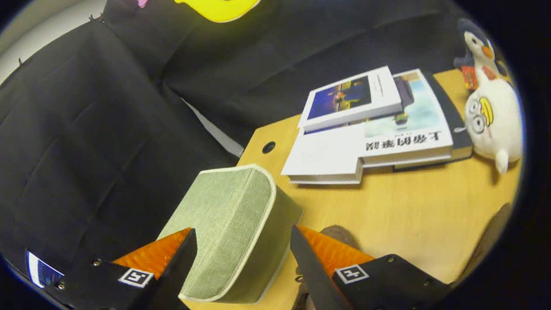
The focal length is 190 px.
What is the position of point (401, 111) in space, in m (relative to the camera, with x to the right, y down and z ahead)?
(0.238, -0.090, 0.292)

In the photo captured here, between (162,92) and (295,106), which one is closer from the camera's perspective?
(295,106)

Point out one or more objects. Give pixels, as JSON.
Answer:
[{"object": "green fabric storage box", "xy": [230, 234]}, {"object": "plush penguin", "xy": [476, 52]}, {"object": "white plush toy", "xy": [493, 116]}, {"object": "wooden counter", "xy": [408, 216]}]

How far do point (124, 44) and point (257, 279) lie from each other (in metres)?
1.279

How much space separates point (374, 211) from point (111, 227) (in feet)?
3.282

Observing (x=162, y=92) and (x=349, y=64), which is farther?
(x=162, y=92)

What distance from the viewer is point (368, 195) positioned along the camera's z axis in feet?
1.039

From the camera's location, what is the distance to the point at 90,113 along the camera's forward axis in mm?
573

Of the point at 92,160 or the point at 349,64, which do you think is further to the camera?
the point at 92,160

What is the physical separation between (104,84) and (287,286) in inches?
46.02

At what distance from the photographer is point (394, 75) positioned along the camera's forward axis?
36.8 centimetres

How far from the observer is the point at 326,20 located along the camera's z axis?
399 millimetres

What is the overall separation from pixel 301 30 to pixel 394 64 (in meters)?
0.297

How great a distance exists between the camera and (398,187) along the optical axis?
0.286 meters

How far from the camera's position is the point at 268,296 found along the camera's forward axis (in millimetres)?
264

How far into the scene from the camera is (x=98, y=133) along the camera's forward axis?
60.4 centimetres

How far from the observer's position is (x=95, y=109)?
59.1cm

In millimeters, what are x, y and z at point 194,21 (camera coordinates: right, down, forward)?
(-276, -580, 507)
